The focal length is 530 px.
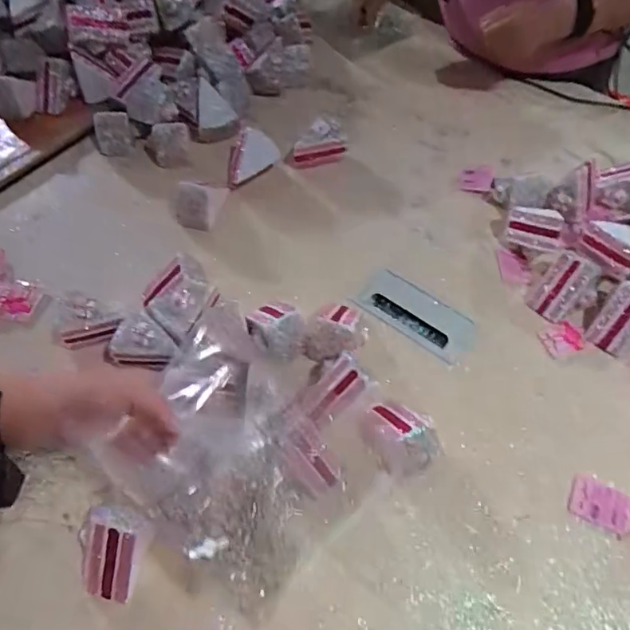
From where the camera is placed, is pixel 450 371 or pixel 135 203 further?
pixel 135 203

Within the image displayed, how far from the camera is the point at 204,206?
0.789 metres

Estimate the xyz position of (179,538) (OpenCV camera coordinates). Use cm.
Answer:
(-14.6, 24.1, 57.6)

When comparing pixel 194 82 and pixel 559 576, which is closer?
pixel 559 576

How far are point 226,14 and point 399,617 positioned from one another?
101.8 cm

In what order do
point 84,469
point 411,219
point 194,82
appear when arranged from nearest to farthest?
point 84,469
point 411,219
point 194,82

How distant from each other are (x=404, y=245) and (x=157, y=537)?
529 millimetres

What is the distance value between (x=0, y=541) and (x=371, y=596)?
0.397 metres

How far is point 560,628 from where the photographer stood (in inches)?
20.73

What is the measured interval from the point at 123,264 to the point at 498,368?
55.1 centimetres

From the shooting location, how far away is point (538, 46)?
0.946 meters

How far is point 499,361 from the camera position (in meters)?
0.678

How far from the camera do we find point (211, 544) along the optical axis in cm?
41.6

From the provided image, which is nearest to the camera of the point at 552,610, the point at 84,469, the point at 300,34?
the point at 552,610

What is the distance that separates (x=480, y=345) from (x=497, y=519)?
214 mm

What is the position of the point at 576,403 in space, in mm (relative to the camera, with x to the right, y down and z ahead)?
(316, 107, 647)

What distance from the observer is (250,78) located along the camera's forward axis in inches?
39.18

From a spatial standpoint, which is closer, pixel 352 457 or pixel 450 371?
pixel 352 457

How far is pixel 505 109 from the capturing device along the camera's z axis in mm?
935

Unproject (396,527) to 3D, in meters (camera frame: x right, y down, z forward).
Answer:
(0.089, 0.231, 0.580)

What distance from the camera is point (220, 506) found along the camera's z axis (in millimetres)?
434

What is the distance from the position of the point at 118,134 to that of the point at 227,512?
27.24 inches

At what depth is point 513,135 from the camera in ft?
3.125
